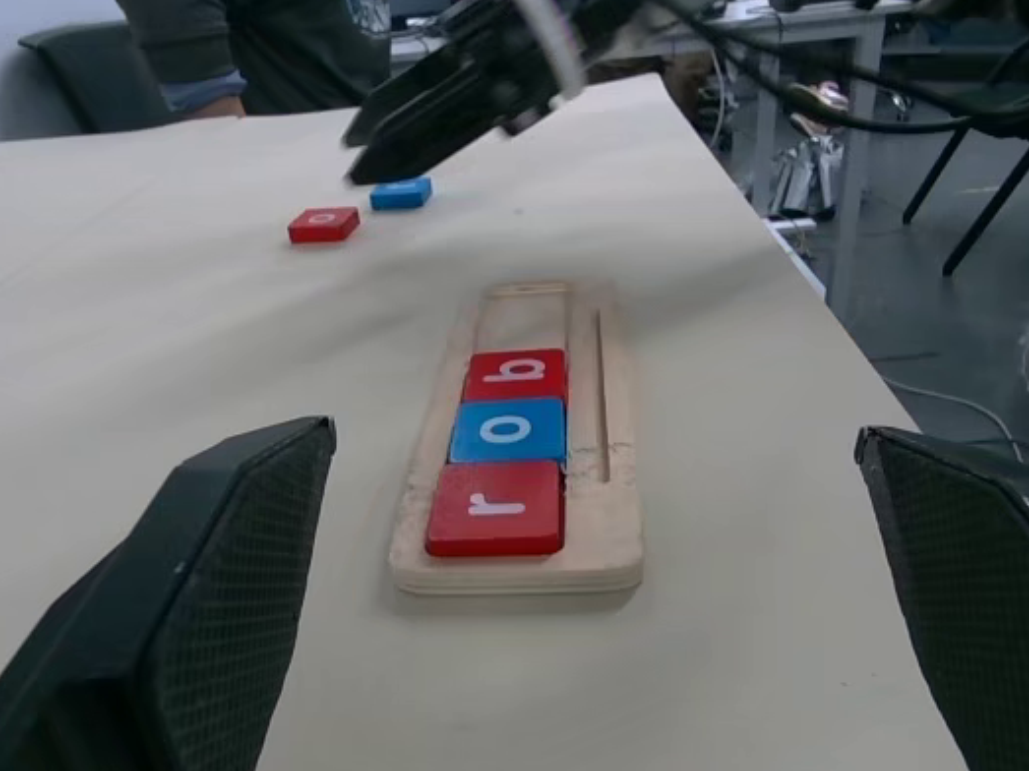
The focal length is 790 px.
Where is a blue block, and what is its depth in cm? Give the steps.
Pixel: (522, 429)
Edges: (452, 432), (563, 430)
Apparent span = √((563 - 452)² + (432 - 430)²) = 111 px
Physical span ≈ 3.1 cm
Depth = focal length × physical span / apparent span = 790 × 3.1 / 111 = 22.1 cm
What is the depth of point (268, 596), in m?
0.078
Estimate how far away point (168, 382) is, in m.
0.283
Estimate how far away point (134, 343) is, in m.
0.317
